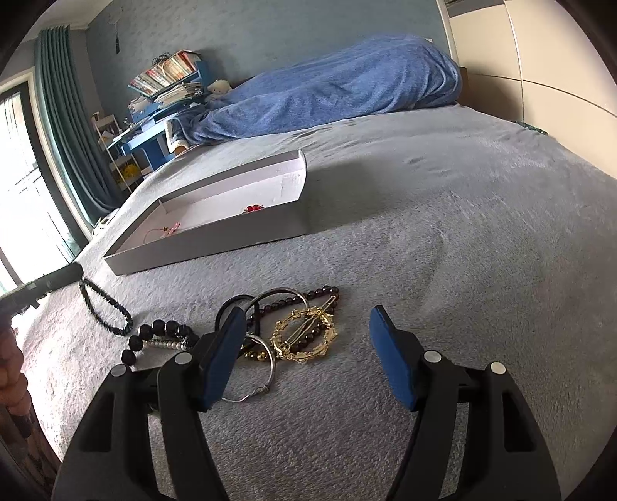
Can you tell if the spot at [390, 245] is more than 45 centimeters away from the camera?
Nope

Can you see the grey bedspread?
Yep

